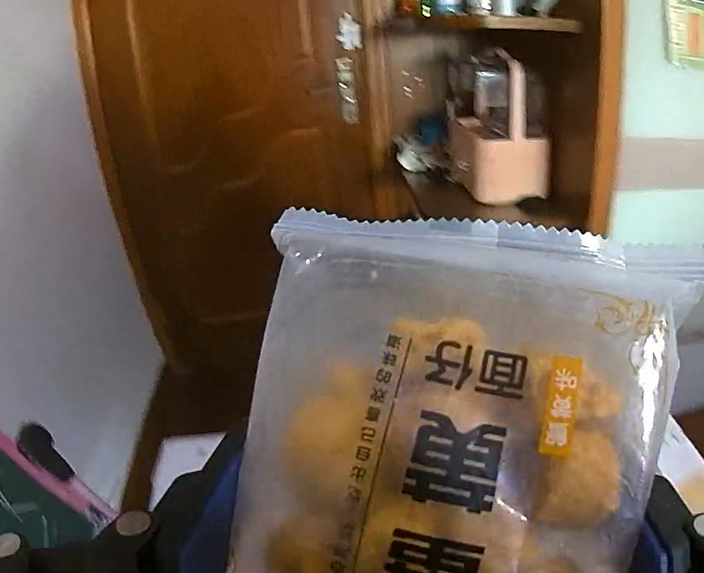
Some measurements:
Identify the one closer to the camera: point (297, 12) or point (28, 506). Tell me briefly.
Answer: Point (28, 506) is the nearer one.
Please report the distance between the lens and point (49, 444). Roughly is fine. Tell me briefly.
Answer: About 587mm from the camera.
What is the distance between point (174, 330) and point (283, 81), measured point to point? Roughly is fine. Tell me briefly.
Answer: About 967mm apart.
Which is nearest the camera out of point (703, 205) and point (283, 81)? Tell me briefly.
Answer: Pretty sure it's point (703, 205).
